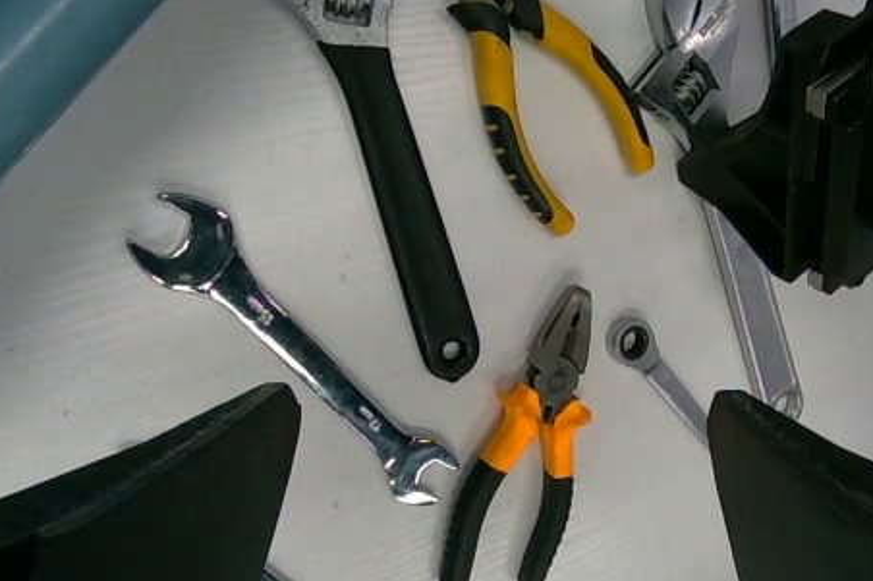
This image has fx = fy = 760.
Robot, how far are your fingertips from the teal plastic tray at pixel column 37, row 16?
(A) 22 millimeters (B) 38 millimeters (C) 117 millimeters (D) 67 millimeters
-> (C) 117 millimeters
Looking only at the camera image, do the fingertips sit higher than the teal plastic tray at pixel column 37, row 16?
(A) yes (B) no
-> (B) no
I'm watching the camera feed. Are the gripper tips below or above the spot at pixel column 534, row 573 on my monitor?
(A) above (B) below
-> (A) above
